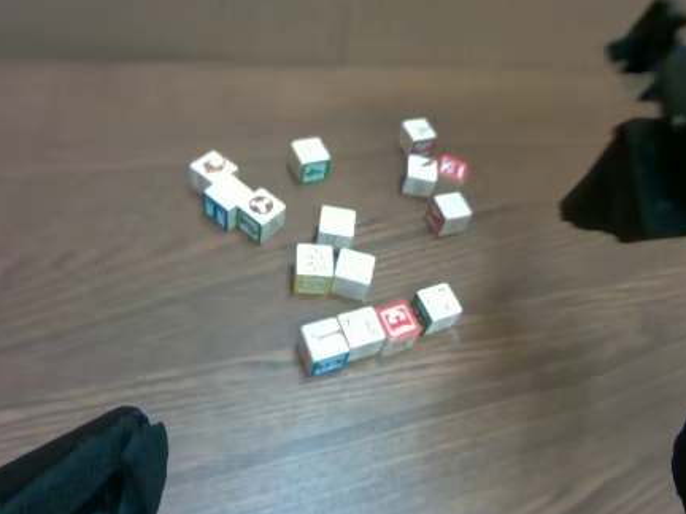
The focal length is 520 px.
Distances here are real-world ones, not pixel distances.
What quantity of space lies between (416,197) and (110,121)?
12.23 inches

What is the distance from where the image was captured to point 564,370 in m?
0.45

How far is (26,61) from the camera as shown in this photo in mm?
555

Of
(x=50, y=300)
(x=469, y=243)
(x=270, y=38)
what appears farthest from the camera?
(x=270, y=38)

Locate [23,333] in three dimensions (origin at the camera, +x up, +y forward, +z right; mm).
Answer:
(-55, 391, -225)

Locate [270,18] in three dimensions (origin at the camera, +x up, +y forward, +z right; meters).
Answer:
(0.268, 0.588, -0.079)

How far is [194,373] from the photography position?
0.39 m

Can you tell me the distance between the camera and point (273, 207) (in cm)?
46.0

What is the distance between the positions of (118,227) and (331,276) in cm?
18.5

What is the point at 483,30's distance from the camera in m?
0.67

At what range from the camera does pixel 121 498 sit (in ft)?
0.30

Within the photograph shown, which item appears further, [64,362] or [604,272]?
[604,272]

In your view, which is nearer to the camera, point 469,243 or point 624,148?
point 624,148

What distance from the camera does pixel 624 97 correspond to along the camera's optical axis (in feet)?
2.44

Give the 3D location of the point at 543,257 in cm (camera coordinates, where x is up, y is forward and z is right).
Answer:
(-0.1, 52.1, 21.0)

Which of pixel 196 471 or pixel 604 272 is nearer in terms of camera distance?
pixel 196 471

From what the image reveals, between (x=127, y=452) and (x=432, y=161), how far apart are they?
47.6 cm

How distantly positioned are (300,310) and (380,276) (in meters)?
0.08

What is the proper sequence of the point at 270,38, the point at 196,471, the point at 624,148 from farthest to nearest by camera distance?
the point at 270,38, the point at 196,471, the point at 624,148

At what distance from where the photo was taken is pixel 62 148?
0.50 m

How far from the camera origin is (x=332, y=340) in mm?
393

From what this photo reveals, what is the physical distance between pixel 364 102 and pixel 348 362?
336mm

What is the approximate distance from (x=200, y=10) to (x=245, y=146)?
0.531ft
